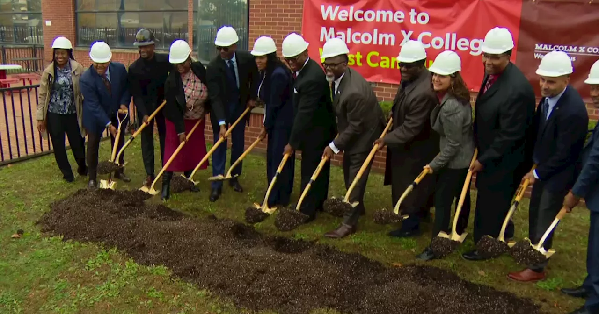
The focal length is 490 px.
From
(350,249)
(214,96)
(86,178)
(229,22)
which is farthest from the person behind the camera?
(229,22)

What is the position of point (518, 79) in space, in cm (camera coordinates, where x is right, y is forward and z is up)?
(177, 393, 63)

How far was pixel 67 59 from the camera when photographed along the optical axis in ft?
20.5

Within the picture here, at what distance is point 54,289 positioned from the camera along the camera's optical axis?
3.94m

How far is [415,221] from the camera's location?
16.5 feet

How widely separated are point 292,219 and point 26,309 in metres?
2.41

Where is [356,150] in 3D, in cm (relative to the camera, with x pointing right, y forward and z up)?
(57, 485, 6)

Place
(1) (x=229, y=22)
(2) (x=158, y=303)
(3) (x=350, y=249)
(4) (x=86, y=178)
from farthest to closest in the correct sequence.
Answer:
(1) (x=229, y=22), (4) (x=86, y=178), (3) (x=350, y=249), (2) (x=158, y=303)

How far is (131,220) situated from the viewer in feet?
16.8

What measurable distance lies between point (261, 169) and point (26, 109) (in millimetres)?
8405

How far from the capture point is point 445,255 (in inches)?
173

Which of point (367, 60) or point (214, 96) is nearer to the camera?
point (214, 96)

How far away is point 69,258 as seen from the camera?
4426mm

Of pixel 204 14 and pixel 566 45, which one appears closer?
pixel 566 45

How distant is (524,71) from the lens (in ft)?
20.2

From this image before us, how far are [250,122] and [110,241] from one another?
153 inches

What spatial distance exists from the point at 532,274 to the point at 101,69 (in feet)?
17.1

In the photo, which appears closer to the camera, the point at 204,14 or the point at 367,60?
the point at 367,60

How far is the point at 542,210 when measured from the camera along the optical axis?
3926 mm

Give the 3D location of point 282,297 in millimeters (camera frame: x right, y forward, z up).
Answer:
(-132, 3748, -1089)

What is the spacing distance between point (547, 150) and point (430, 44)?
10.5 ft

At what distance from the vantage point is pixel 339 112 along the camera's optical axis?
477 centimetres

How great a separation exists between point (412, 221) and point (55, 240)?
3.59 metres
